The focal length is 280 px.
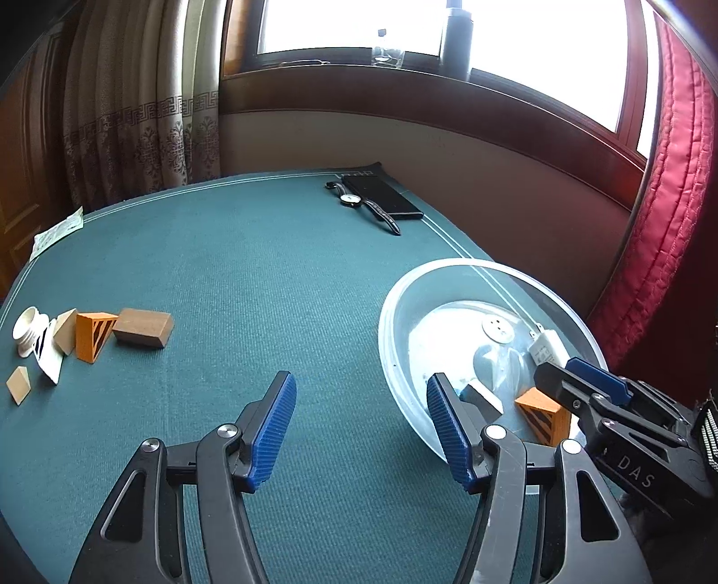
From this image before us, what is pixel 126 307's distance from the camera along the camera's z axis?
0.664 ft

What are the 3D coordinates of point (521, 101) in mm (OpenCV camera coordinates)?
(314, -393, 356)

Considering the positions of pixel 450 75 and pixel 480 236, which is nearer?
pixel 450 75

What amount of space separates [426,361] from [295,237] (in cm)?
20.7

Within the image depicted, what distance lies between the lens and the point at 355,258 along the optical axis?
0.298m

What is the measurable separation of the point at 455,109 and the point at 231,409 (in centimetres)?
58.6

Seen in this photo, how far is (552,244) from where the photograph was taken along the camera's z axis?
1.679 feet

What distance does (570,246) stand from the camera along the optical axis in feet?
1.624

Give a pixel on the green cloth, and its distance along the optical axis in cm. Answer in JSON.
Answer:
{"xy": [269, 270], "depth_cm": 26.6}

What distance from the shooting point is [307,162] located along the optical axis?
58.1 cm

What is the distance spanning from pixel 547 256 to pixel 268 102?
752 millimetres

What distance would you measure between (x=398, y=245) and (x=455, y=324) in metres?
0.130

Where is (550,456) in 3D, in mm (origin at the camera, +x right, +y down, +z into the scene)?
(61, 49, 63)

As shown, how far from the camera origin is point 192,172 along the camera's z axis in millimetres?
582

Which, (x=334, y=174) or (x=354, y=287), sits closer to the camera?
(x=354, y=287)

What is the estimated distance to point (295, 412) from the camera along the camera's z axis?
16.8cm

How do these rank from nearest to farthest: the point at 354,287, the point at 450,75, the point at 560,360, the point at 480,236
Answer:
the point at 560,360
the point at 354,287
the point at 450,75
the point at 480,236

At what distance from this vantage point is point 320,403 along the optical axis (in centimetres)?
17.5
